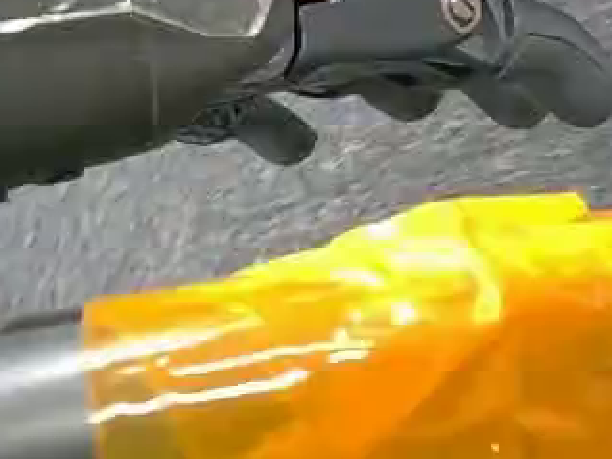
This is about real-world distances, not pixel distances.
The point at [611, 6] and the point at [269, 202] are 36.1 centimetres apart.
In this image, the depth of the point at [271, 193] is roughly 82.9 centimetres.
Between the point at [196, 164] and the point at [611, 6], the one closer to the camera is the point at [611, 6].
The depth of the point at [269, 202] is 82.4 centimetres.
The direct distance between the point at [271, 193] and the point at [196, 164] works out to 10.3 centimetres.
